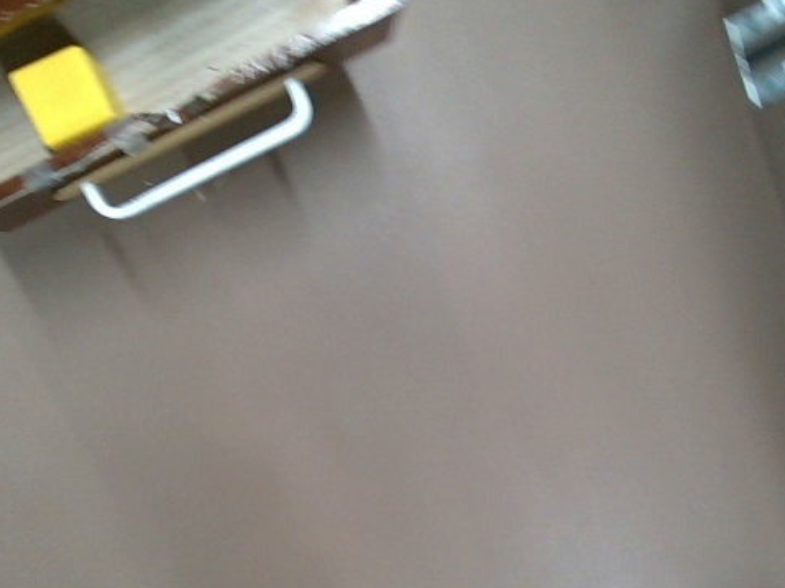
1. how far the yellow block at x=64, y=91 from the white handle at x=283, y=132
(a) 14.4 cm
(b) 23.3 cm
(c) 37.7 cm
(a)
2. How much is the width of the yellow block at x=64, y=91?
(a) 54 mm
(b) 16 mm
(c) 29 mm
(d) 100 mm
(a)
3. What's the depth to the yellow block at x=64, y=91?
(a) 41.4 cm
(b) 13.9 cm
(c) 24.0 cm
(a)
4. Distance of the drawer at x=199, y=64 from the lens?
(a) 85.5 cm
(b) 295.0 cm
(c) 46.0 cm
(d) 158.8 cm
(c)
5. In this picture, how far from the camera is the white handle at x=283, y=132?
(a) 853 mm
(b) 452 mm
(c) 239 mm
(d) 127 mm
(b)
